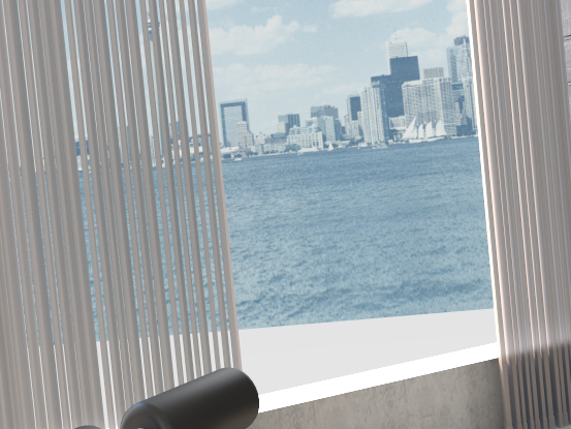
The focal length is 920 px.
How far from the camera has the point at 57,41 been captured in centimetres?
238

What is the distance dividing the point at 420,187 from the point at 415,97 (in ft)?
10.2

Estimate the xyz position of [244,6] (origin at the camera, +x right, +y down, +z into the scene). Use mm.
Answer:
(-1432, -7198, 31532)

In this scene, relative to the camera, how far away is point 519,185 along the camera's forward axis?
10.2 ft

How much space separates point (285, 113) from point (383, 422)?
29.1 metres

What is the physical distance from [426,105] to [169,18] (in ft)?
96.8

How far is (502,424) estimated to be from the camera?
10.3ft

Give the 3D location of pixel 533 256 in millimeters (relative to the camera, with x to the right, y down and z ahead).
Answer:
(842, 143, 3129)

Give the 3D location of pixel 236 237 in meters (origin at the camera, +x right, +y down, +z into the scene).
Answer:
(-1.70, 0.79, 32.13)

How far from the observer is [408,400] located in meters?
2.98

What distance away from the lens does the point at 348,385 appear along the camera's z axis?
2963 millimetres

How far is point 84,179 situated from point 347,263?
97.5 feet

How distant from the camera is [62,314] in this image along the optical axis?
7.87 feet

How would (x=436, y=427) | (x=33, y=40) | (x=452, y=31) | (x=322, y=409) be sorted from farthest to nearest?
(x=452, y=31) > (x=436, y=427) > (x=322, y=409) > (x=33, y=40)

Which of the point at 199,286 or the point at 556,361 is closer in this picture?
the point at 199,286

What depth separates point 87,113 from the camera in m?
2.42

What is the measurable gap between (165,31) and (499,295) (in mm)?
1391

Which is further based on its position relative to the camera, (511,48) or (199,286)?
(511,48)

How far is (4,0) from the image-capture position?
2320mm

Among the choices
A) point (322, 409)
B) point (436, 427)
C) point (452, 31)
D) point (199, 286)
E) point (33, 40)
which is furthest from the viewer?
point (452, 31)

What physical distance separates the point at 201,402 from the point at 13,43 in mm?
1528

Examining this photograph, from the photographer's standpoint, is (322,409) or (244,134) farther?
(244,134)

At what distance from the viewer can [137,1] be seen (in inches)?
1251
